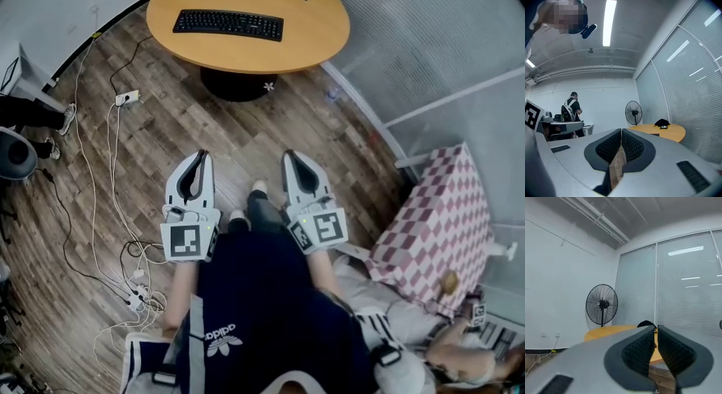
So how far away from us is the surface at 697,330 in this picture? 2.8 ft or so.
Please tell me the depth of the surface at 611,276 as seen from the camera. That's 7.6 ft.
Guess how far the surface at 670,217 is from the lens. It's about 4.3 ft away.
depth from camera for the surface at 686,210 The depth is 3.4 ft.
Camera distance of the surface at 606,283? The surface at 606,283 sits about 7.2 ft away.
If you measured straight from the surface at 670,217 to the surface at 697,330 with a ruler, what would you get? Looks like 7.6 ft.
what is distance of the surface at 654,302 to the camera Around 4.5 ft.
